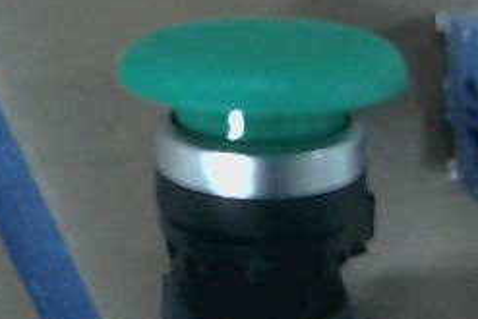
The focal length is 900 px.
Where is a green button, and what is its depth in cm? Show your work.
Pixel: (242, 82)
Edges: (120, 83), (405, 83)
Size in pixels = 405 - 120 = 285 px
Actual size ~ 4.0 cm
Distance from the camera = focal length * actual size / size in pixels = 900 * 4.0 / 285 = 12.6 cm
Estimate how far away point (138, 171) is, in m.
0.160
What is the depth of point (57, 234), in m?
0.161
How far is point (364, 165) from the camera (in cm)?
12.6
